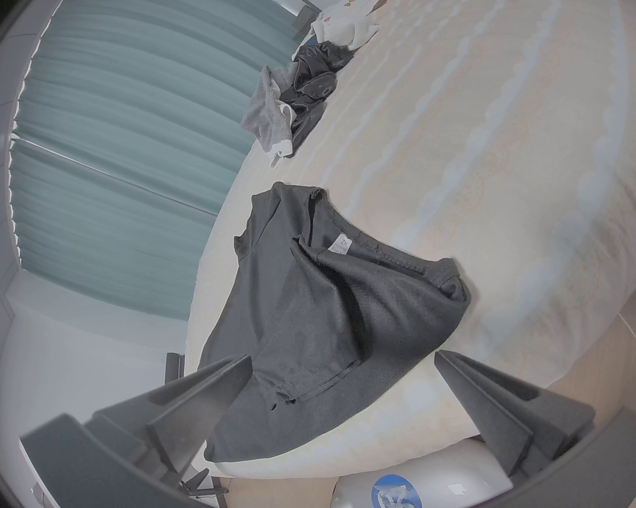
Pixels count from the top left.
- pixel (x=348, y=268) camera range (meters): 0.14
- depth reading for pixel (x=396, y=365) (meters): 0.10
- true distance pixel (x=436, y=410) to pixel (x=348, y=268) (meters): 0.11
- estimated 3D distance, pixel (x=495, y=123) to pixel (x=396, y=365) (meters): 0.17
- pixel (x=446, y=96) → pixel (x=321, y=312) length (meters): 0.22
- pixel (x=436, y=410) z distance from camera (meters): 0.08
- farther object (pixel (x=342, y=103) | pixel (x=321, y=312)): pixel (x=342, y=103)
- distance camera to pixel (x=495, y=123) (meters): 0.09
